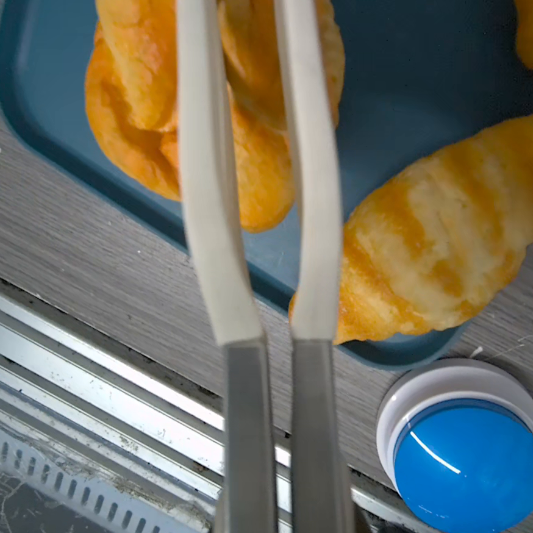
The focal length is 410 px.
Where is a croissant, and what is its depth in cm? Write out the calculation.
Pixel: (436, 237)
Edges: (421, 159), (490, 301)
Span in the image = sqrt((490 - 421)^2 + (301 - 159)^2) = 158 px
Physical span ≈ 6.1 cm
Depth = focal length * physical span / span in the image = 410 * 6.1 / 158 = 15.8 cm
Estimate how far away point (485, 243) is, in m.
0.156
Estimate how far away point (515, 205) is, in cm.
15.6
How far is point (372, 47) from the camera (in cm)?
18.1
